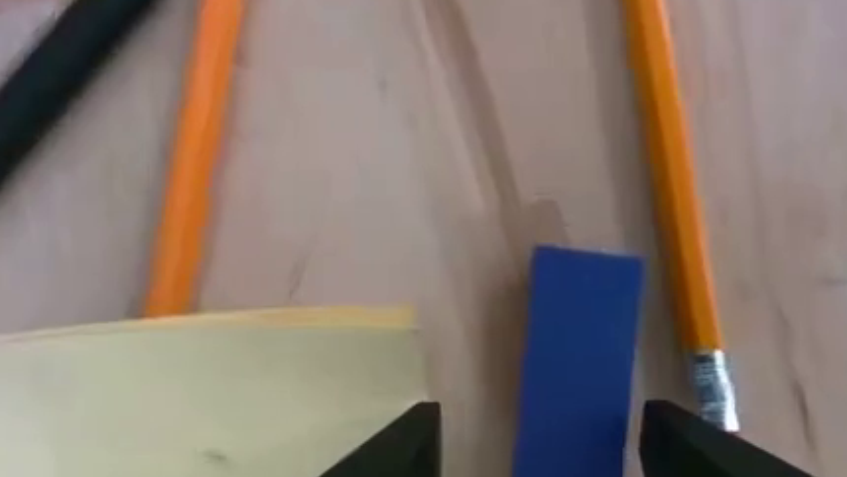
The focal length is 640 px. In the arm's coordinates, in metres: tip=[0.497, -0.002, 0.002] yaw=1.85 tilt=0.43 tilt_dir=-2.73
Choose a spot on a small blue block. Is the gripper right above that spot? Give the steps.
Small blue block: at (578, 387)
Where the gripper would land: (556, 437)
Error right in the image: about 0.004 m
Error up in the image: about 0.009 m
Image right, in the arm's axes = (cos(yaw), sin(yaw)) = (cos(1.85), sin(1.85)) = (-0.276, 0.961)
Image up, in the arm's axes = (-sin(yaw), cos(yaw)) = (-0.961, -0.276)
Move = error right * image right + error up * image up = 0.004 * (-0.276, 0.961) + 0.009 * (-0.961, -0.276) = (-0.010, 0.001) m
Goal = tip + move = (0.497, -0.002) + (-0.010, 0.001) = (0.487, -0.001) m
Length of the move = sqrt((-0.010)^2 + 0.001^2) = 0.010 m
Lined up (within 0.02 m)? 0.010 < 0.02, so yes
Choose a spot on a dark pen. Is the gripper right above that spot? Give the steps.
Dark pen: at (2, 135)
Where the gripper would land: (556, 437)
Error right in the image: about -0.101 m
Error up in the image: about 0.055 m
Image right, in the arm's axes = (cos(yaw), sin(yaw)) = (cos(1.85), sin(1.85)) = (-0.276, 0.961)
Image up, in the arm's axes = (-sin(yaw), cos(yaw)) = (-0.961, -0.276)
Move = error right * image right + error up * image up = -0.101 * (-0.276, 0.961) + 0.055 * (-0.961, -0.276) = (-0.025, -0.112) m
Goal = tip + move = (0.497, -0.002) + (-0.025, -0.112) = (0.472, -0.114) m
Length of the move = sqrt((-0.025)^2 + (-0.112)^2) = 0.115 m
Lined up (within 0.02 m)? 0.115 >= 0.02, so no
